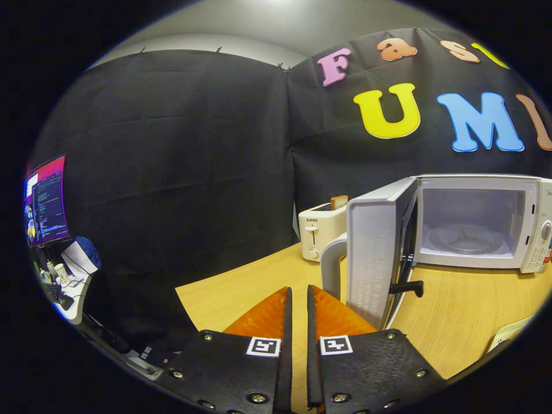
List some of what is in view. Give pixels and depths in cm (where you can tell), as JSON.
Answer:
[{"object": "white toaster", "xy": [319, 231], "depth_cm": 45.7}, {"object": "glass turntable", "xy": [464, 239]}, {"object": "curved handle", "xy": [330, 258]}, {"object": "white microwave", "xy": [537, 225]}, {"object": "monitor", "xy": [47, 202]}, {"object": "wooden table", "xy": [444, 310]}]

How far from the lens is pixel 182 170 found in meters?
0.723

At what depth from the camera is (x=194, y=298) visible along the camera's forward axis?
36.7cm

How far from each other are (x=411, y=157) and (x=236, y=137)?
0.769 m

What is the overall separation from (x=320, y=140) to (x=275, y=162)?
10.32 inches

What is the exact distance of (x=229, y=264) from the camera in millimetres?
839

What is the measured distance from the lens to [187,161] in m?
0.730

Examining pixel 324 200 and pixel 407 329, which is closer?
pixel 407 329

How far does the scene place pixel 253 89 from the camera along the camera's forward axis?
850 mm

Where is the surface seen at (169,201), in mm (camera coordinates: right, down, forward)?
(-447, -30, 702)

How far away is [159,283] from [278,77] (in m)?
1.441

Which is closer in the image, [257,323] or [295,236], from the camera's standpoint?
[257,323]

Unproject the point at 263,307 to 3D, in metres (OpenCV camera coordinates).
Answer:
(-0.011, 0.075, 0.107)

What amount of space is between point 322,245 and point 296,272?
105mm

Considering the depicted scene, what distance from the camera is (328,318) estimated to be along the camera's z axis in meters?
0.089

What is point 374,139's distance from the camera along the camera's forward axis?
669mm

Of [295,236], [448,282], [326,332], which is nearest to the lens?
[326,332]

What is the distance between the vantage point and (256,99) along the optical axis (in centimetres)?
86.5
